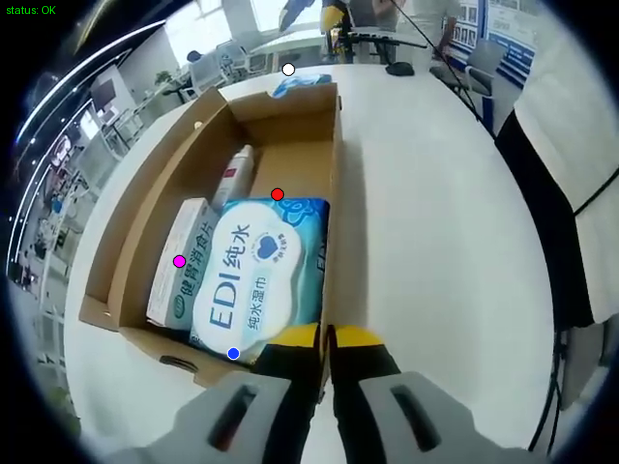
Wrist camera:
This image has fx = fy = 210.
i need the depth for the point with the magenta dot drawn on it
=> I'd say 13.3cm.
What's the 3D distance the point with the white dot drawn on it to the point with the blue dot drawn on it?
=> Roughly 248.2cm in a straight line.
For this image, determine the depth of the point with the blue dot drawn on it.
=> The point with the blue dot drawn on it sits about 10.4cm away.
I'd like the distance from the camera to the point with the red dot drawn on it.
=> Maybe 23.1cm.
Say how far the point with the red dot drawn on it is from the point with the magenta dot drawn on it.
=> I'd say 13.4cm.
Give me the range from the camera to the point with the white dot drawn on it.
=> It's 166.9cm away.
